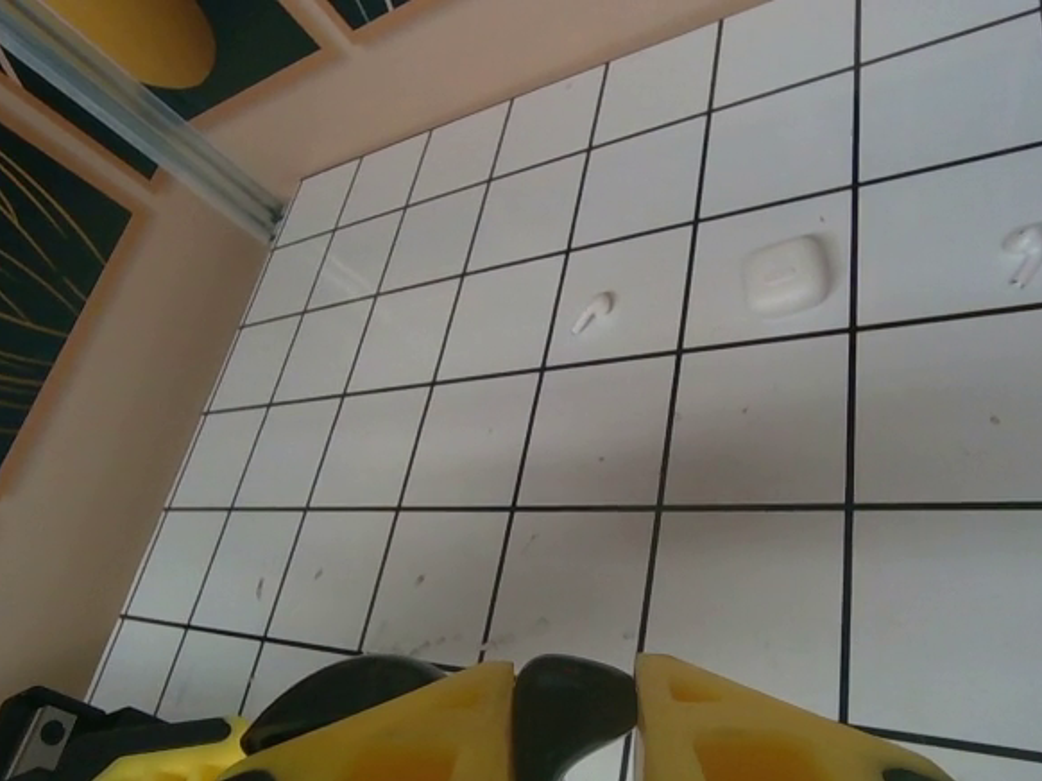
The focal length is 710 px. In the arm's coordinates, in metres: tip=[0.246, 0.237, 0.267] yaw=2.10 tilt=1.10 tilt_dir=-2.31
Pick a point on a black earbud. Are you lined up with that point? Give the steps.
Black earbud: at (564, 717)
Where the gripper would land if lowered vertically: (575, 698)
Error right in the image ~ 0.001 m
Error up in the image ~ -0.003 m
Image right, in the arm's axes = (cos(yaw), sin(yaw)) = (cos(2.10), sin(2.10)) = (-0.505, 0.863)
Image up, in the arm's axes = (-sin(yaw), cos(yaw)) = (-0.863, -0.505)
Move = error right * image right + error up * image up = 0.001 * (-0.505, 0.863) + (-0.003) * (-0.863, -0.505) = (0.002, 0.002) m
Goal = tip + move = (0.246, 0.237) + (0.002, 0.002) = (0.248, 0.239) m
Distance to move = sqrt(0.002**2 + 0.002**2) = 0.003 m
Lined up (within 0.02 m)? 0.003 < 0.02, so yes
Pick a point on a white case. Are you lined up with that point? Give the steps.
White case: at (786, 274)
Where the gripper would land if lowered vertically: (575, 698)
Error right in the image ~ 0.010 m
Error up in the image ~ 0.259 m
Image right, in the arm's axes = (cos(yaw), sin(yaw)) = (cos(2.10), sin(2.10)) = (-0.505, 0.863)
Image up, in the arm's axes = (-sin(yaw), cos(yaw)) = (-0.863, -0.505)
Move = error right * image right + error up * image up = 0.010 * (-0.505, 0.863) + 0.259 * (-0.863, -0.505) = (-0.229, -0.122) m
Goal = tip + move = (0.246, 0.237) + (-0.229, -0.122) = (0.017, 0.115) m
Distance to move = sqrt((-0.229)**2 + (-0.122)**2) = 0.259 m
Lined up (within 0.02 m)? 0.259 >= 0.02, so no
